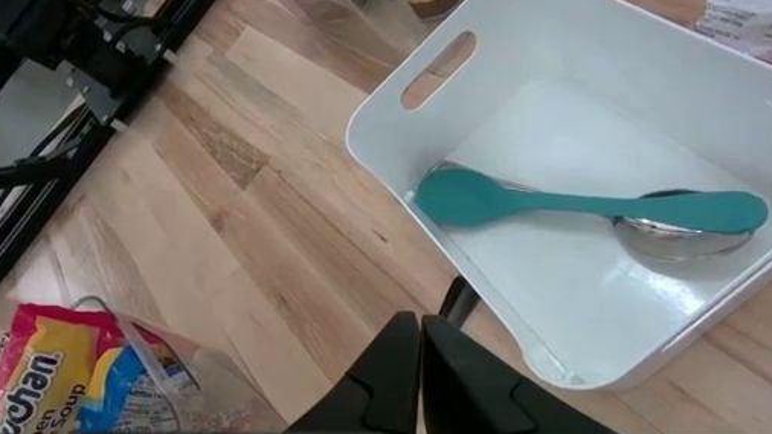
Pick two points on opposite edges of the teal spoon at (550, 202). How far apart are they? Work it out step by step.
True size ≈ 17.9 cm
Edges: (417, 193), (767, 218)
Size in the image = √((767 − 417)² + (218 − 193)²) = 351 px
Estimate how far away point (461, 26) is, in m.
0.277
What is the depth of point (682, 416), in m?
0.222
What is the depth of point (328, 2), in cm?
44.6
